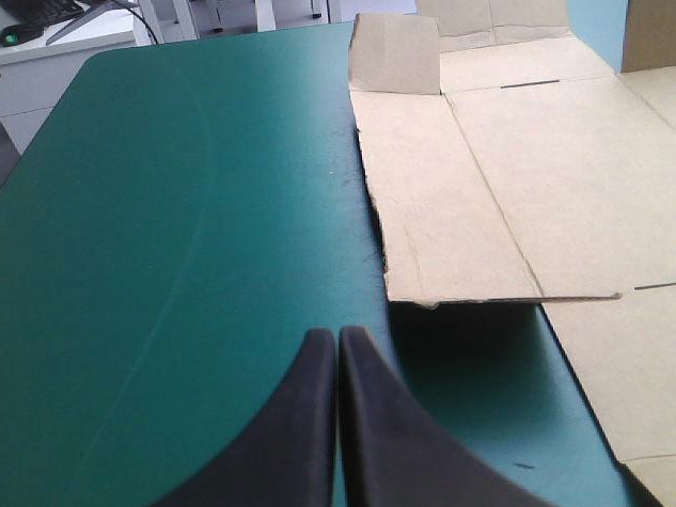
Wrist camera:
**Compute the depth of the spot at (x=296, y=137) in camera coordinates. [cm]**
51.6 centimetres

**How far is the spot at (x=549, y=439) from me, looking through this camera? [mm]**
278 millimetres

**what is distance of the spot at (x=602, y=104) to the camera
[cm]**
50.6 centimetres

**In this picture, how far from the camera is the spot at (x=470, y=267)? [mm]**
370 millimetres

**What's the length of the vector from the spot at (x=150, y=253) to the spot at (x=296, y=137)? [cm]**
18.8 centimetres

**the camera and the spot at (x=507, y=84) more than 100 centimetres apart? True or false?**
false

